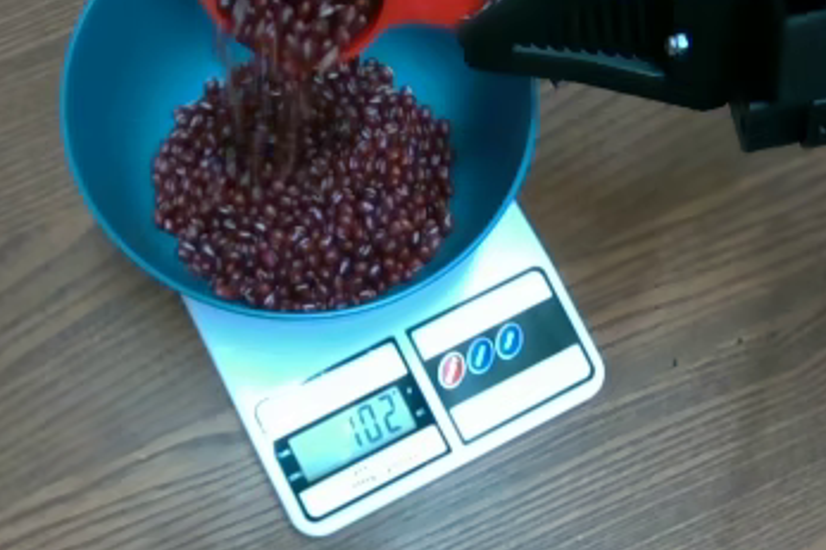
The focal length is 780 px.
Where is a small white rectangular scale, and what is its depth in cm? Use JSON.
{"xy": [389, 391], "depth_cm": 33.4}
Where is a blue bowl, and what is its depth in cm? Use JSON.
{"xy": [141, 63], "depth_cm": 30.9}
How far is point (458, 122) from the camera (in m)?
0.330
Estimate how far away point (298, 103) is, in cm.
30.7
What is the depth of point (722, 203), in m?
0.377
